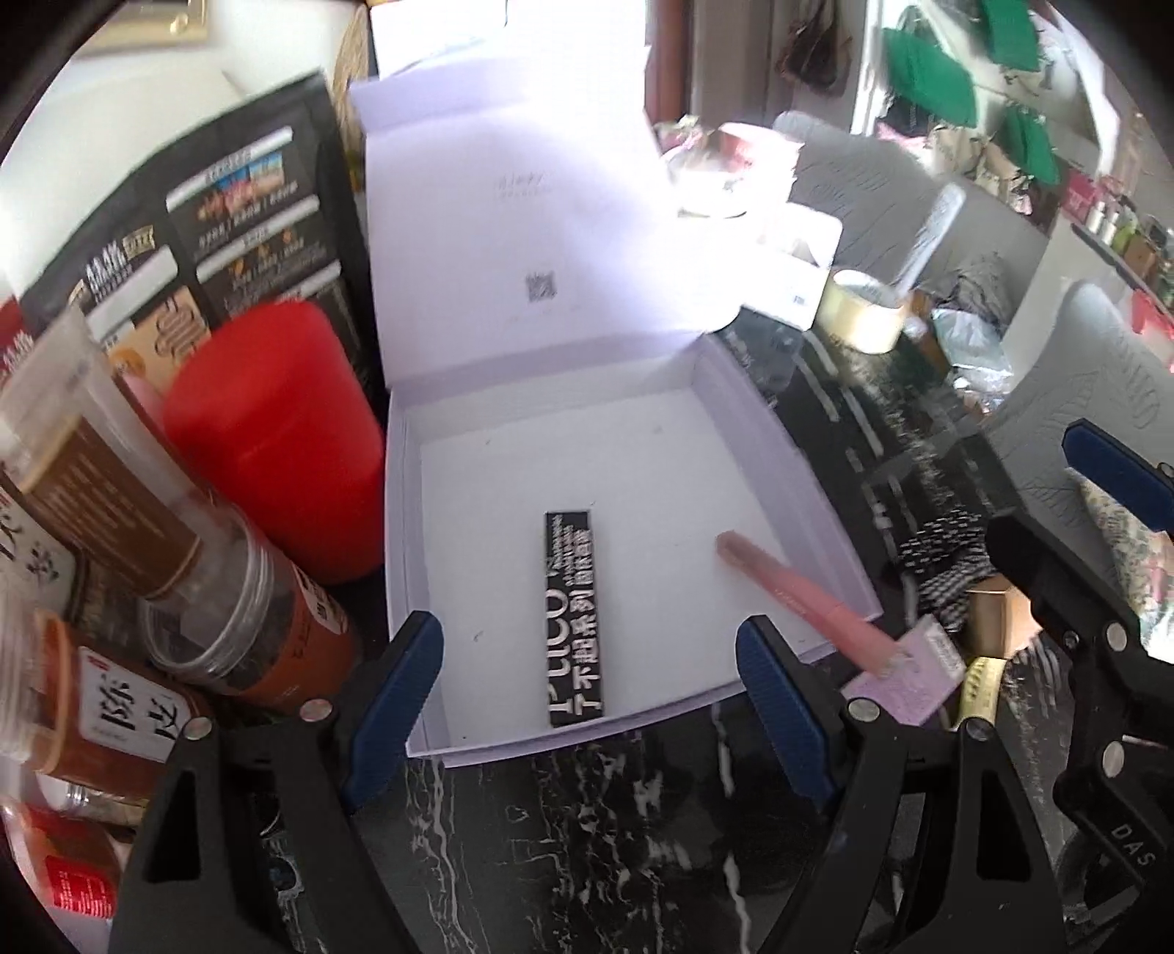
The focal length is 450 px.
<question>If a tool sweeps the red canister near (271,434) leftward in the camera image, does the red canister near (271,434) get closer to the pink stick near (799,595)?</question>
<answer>no</answer>
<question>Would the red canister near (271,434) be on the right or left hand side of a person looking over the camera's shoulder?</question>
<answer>left</answer>
